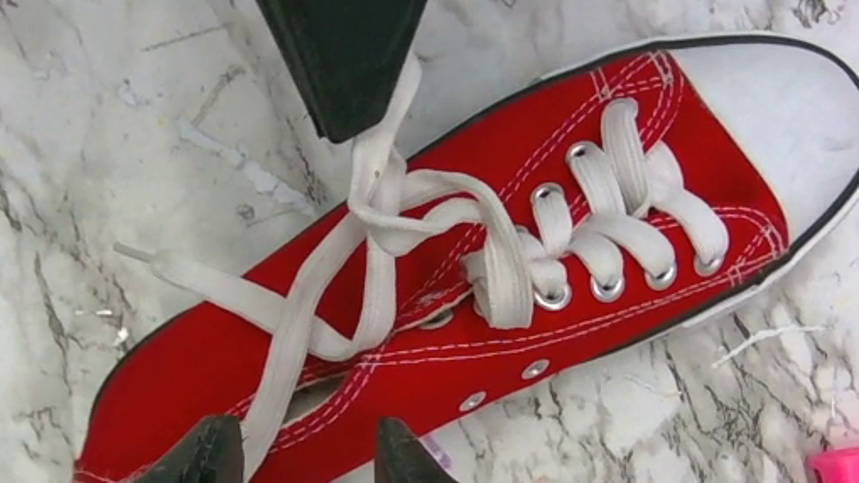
**If you push the shoe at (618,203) sideways from its right side, as seen from the camera, does it move toward the gripper or away from the gripper?**
Toward the gripper

**In an unaltered print of this photo, which half, left or right, should you tell a friend to check for the shoe?**
Right

